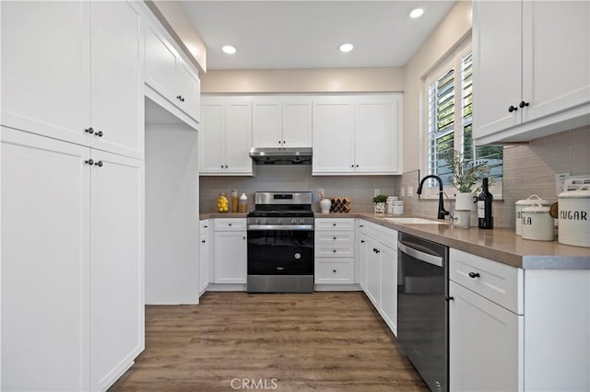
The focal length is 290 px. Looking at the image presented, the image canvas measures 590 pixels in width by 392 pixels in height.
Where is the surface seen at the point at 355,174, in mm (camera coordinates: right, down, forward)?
(768, -276, 3664)

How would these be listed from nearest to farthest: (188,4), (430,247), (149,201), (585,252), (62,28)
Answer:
(585,252)
(62,28)
(430,247)
(188,4)
(149,201)

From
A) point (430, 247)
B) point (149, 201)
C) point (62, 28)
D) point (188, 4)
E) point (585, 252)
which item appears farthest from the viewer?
point (149, 201)

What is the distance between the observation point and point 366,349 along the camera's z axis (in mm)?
2111

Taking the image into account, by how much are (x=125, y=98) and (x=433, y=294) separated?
203 centimetres

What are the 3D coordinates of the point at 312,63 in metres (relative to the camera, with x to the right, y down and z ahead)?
(0.21, -1.60, 3.48)

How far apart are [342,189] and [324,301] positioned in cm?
153

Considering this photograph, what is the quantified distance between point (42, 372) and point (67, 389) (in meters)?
0.19

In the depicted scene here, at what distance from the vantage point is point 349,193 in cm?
395

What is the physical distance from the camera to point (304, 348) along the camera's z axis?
2127mm

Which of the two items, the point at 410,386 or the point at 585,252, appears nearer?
the point at 585,252

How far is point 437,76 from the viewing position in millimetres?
2877

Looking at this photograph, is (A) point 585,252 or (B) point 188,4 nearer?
(A) point 585,252

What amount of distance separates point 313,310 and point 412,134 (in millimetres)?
2237

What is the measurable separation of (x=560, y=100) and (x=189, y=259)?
2997 mm

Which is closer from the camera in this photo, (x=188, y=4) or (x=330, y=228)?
(x=188, y=4)

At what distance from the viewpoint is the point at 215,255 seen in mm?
3385

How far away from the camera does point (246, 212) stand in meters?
3.87

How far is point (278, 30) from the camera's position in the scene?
9.12ft

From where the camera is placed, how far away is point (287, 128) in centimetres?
363

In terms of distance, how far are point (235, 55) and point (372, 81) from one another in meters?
1.68

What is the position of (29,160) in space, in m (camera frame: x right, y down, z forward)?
(-1.01, -0.13, 1.09)

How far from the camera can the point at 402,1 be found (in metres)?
2.37
